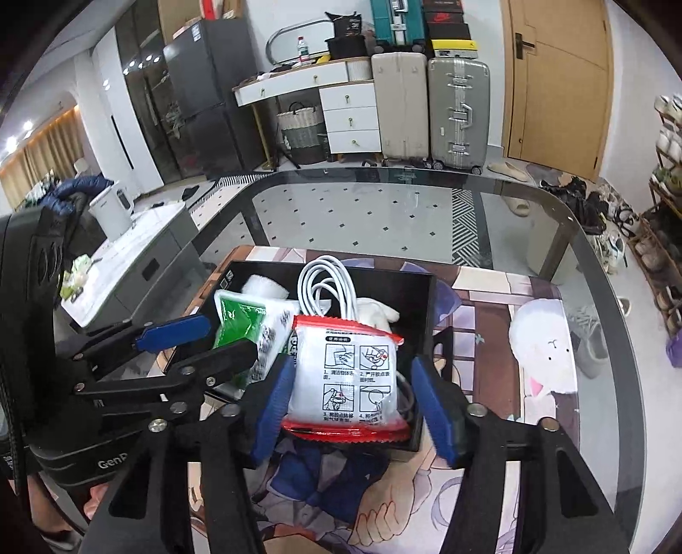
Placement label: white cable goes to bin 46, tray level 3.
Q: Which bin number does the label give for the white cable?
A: The label says the white cable goes to bin 46.
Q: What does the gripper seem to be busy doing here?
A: Handling a packet at a black box
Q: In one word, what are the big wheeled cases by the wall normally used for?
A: Travel
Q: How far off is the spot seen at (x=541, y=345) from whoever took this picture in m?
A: 0.20
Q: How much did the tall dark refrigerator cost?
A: Can't tell from the photo
